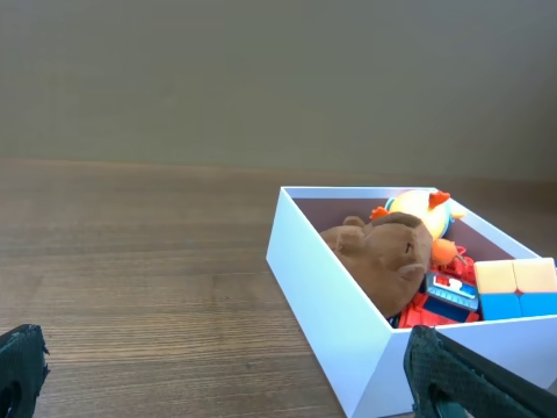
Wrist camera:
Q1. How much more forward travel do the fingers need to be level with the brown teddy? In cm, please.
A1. 18.9 centimeters

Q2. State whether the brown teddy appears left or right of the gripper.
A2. Right

